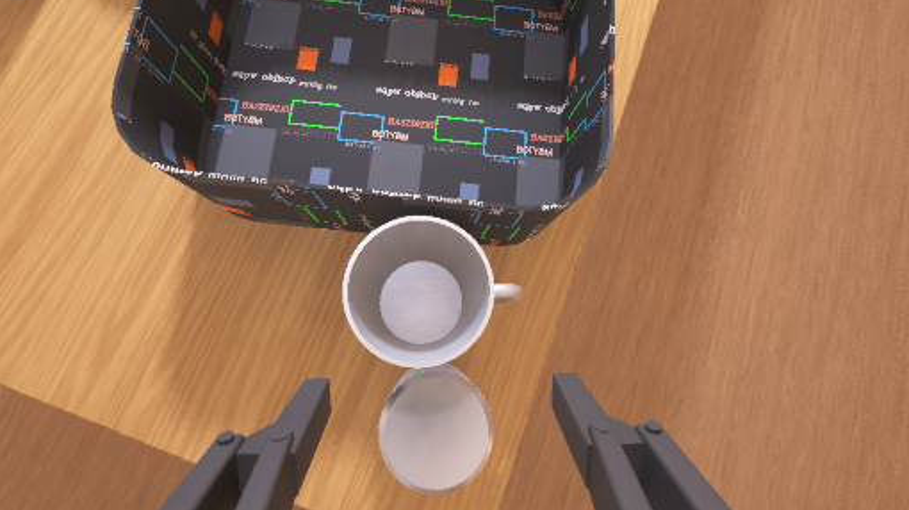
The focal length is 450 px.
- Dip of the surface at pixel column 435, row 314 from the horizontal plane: 0°
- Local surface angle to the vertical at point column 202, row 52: 0°
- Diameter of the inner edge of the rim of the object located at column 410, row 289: 0.090 m
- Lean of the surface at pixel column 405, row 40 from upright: 90°
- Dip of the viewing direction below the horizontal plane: 80°
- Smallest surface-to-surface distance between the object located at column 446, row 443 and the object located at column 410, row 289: 0.006 m
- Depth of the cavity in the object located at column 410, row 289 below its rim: 0.122 m
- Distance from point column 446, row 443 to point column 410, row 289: 0.150 m
